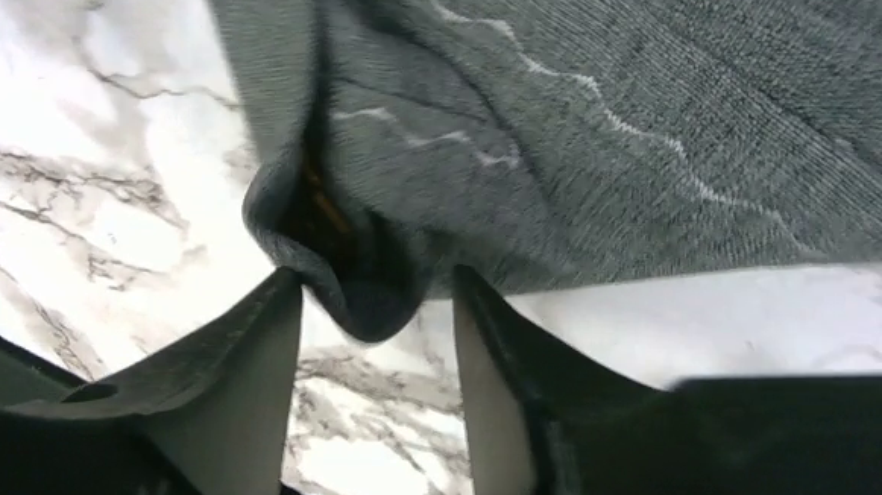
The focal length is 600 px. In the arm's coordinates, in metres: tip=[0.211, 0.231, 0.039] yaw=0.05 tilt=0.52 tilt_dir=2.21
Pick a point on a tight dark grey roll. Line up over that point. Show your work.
Tight dark grey roll: at (556, 61)
Spot straight below the gripper: (390, 258)
Offset right in the image ≈ 0.038 m
Offset up in the image ≈ 0.053 m
Image right, in the arm's axes = (cos(yaw), sin(yaw)) = (cos(0.05), sin(0.05)) = (0.999, 0.050)
Image up, in the arm's axes = (-sin(yaw), cos(yaw)) = (-0.050, 0.999)
Move = offset right · image right + offset up · image up = 0.038 · (0.999, 0.050) + 0.053 · (-0.050, 0.999) = (0.035, 0.055) m
Target = tip + move = (0.211, 0.231) + (0.035, 0.055) = (0.246, 0.286) m
Distance to move = √(0.035² + 0.055²) = 0.065 m
Lined up to begin with (within 0.02 m)? 0.065 ≥ 0.02, so no
